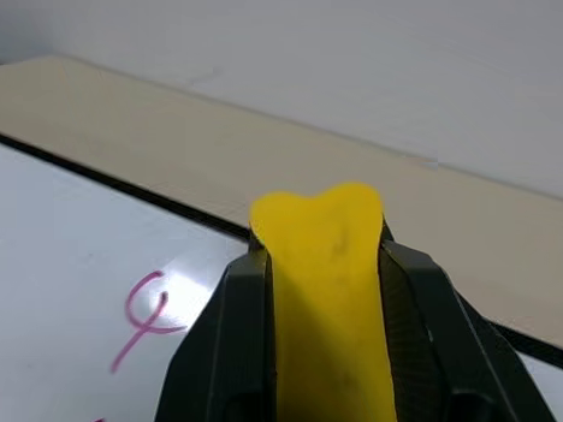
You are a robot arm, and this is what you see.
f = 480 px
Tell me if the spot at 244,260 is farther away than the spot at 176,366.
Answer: yes
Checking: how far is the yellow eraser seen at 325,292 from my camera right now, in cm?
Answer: 9.4
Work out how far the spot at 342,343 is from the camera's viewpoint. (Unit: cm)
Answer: 9.1
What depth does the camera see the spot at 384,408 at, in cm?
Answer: 8.6
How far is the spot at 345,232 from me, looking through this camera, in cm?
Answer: 10.0
